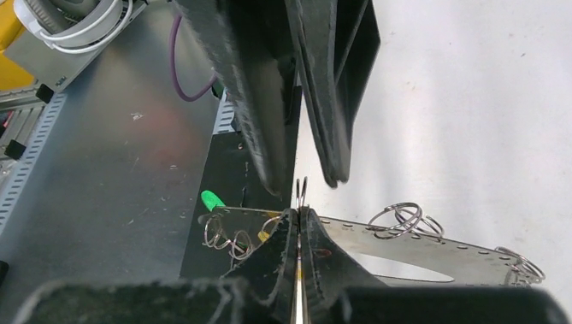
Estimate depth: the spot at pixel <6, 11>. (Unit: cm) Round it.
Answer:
It's about 203 cm away.
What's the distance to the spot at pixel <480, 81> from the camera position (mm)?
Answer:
About 421 mm.
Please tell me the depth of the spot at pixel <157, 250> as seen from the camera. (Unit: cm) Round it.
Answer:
45 cm, roughly.
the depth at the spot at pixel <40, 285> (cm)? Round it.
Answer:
It's 49 cm away.
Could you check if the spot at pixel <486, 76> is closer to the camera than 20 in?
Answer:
Yes.
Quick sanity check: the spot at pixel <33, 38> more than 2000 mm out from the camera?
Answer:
No.
